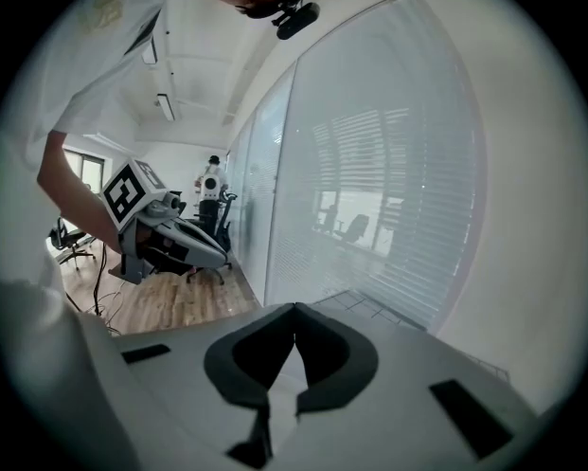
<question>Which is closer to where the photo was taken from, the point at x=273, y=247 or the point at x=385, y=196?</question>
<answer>Looks like the point at x=385, y=196.</answer>
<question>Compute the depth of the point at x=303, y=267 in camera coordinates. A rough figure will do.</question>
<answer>The camera is 77 centimeters from the point at x=303, y=267.</answer>
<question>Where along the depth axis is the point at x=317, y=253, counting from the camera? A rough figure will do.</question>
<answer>That's 68 centimeters.</answer>
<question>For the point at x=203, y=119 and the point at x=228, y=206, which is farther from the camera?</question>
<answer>The point at x=203, y=119 is farther.</answer>
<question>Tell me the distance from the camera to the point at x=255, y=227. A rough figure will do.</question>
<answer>Close to 141 centimeters.</answer>
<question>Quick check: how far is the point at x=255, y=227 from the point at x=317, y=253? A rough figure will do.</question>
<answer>Around 91 centimeters, point to point.</answer>
